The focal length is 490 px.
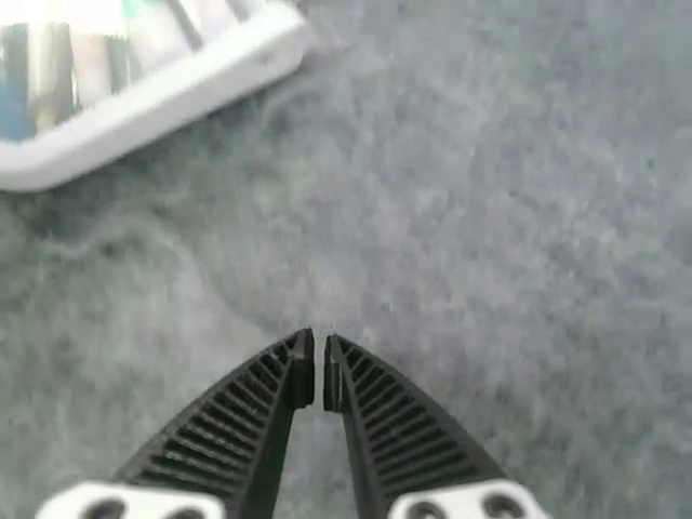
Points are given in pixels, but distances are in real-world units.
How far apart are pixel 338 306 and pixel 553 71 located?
143 millimetres

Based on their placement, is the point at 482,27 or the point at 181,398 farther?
the point at 482,27

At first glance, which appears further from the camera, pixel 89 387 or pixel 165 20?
pixel 165 20

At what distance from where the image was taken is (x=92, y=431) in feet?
0.483

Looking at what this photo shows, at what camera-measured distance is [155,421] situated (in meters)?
0.150

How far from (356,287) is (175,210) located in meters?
0.070

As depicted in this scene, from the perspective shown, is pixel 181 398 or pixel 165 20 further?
pixel 165 20

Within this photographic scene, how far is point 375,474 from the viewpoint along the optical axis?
8.4 centimetres

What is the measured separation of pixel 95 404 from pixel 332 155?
4.62 inches

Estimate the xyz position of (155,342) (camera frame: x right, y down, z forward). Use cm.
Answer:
(-6.5, 2.6, 15.8)

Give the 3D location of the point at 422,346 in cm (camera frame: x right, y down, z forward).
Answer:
(2.2, 2.9, 16.5)

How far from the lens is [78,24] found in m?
0.199

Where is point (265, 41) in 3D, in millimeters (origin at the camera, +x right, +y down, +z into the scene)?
(-33, -80, 180)

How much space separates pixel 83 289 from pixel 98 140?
0.051 metres

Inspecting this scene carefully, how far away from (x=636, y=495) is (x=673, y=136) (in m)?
0.145

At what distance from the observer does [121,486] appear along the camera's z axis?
0.076 m

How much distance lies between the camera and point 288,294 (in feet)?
0.550

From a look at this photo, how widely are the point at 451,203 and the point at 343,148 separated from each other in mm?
47

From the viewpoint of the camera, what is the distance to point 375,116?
19.7cm

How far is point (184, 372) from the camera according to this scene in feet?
0.510

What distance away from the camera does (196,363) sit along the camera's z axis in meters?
0.157
